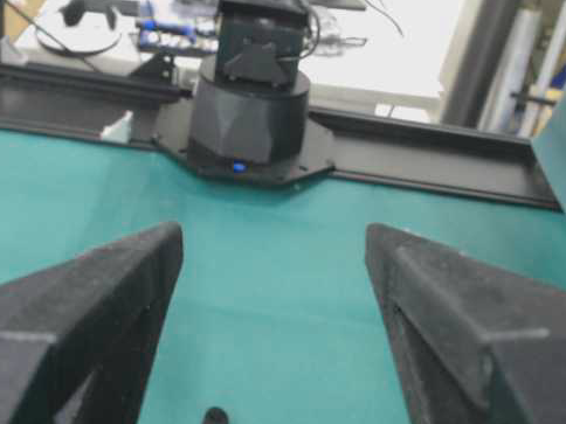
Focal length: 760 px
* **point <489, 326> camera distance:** 9.6 centimeters
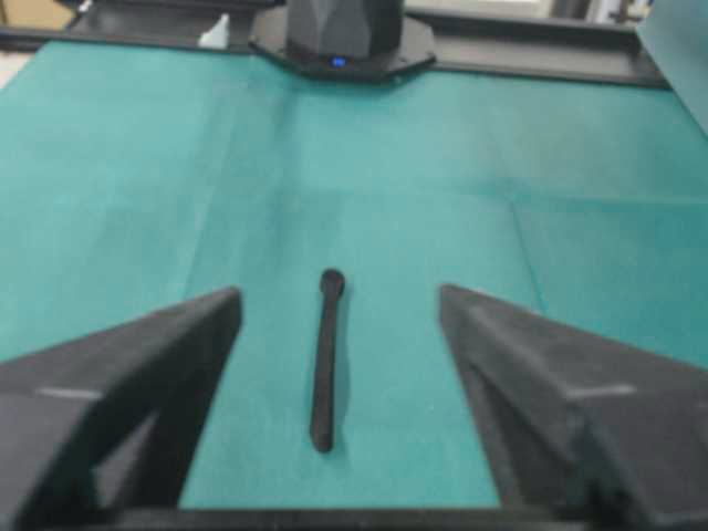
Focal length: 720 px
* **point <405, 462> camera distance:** 38.0 centimeters
